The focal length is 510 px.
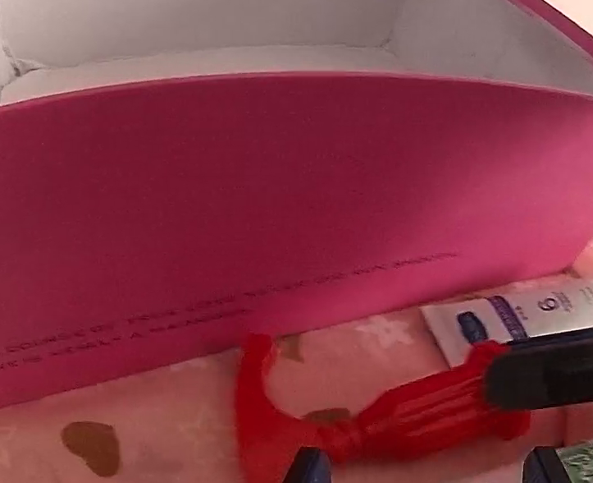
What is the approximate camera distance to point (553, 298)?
7.67 inches

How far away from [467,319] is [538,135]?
0.267 ft

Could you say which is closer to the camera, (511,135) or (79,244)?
(79,244)

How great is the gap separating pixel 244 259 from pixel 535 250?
0.445 ft

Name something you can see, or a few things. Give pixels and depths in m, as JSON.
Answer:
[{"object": "open pink box", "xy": [229, 236], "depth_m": 0.138}]

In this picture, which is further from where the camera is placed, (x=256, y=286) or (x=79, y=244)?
(x=256, y=286)

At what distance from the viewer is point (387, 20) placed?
364 millimetres

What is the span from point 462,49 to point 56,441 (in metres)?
0.31

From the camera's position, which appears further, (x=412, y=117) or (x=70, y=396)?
(x=70, y=396)

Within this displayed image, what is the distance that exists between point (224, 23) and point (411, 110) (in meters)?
0.25

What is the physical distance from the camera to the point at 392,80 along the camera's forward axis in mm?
117

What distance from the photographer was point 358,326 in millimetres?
194

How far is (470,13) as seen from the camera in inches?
11.43

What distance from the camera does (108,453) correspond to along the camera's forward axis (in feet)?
0.47

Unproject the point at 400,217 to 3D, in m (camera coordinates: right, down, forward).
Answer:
(0.033, -0.008, 0.158)

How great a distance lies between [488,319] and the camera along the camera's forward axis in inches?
7.54

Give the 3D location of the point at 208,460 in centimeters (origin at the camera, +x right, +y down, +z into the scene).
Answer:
(-3.0, 6.6, 14.7)

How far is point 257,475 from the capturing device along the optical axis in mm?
140
